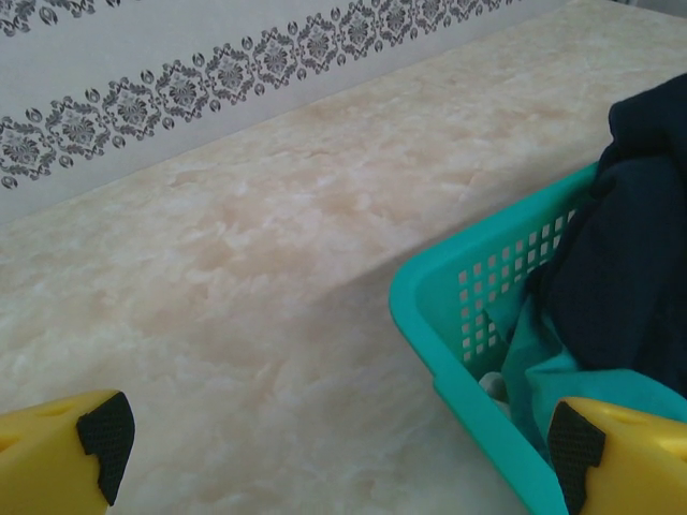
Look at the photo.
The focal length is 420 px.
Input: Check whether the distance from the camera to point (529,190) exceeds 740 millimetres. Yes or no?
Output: no
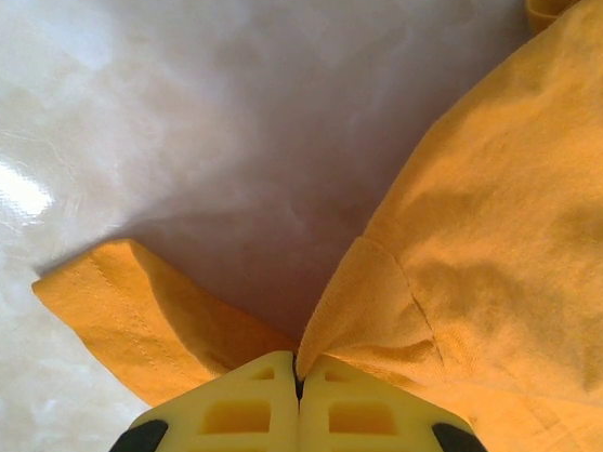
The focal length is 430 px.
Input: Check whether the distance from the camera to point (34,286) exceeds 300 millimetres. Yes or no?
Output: no
